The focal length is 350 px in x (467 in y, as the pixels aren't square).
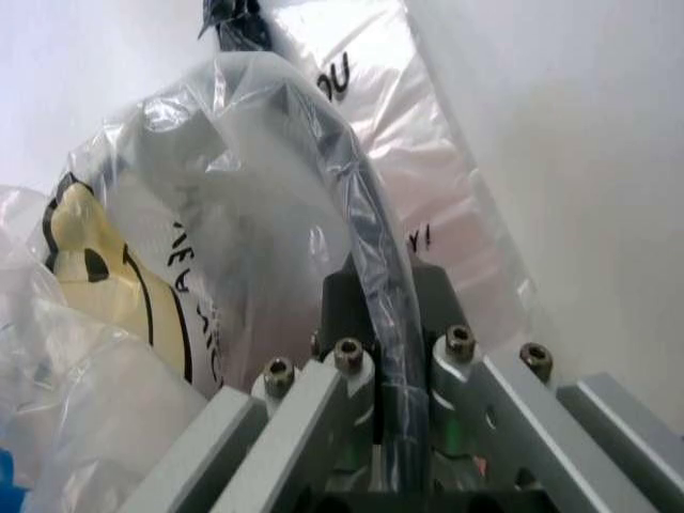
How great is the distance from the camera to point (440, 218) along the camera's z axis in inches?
13.57

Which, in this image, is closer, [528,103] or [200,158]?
[200,158]

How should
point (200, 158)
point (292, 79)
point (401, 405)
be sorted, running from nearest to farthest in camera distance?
1. point (401, 405)
2. point (292, 79)
3. point (200, 158)

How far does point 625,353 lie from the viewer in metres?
0.366

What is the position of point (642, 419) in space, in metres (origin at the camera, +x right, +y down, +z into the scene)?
(0.058, 0.023, 0.066)

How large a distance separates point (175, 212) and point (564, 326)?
1.292 feet

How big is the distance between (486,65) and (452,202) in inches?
4.29

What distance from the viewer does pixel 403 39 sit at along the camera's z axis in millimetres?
319

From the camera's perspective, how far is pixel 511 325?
33.2 cm

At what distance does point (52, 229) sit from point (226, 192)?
0.072 metres

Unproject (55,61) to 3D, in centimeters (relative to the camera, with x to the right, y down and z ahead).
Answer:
(-38.1, -19.6, 45.9)

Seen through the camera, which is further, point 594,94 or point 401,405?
point 594,94

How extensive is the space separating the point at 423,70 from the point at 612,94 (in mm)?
179

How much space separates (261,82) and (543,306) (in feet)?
1.204

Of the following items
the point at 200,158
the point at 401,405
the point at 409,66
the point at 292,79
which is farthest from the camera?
the point at 409,66

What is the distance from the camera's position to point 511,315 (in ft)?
1.089

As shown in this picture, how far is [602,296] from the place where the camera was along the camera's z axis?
0.360 meters

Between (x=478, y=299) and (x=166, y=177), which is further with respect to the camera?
(x=478, y=299)

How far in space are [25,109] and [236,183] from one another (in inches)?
21.40

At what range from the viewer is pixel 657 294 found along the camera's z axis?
0.347 m

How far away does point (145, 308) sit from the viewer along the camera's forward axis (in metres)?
0.154

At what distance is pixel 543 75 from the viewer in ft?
1.088

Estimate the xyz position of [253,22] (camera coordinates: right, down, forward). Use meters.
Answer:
(-0.089, -0.182, 0.358)
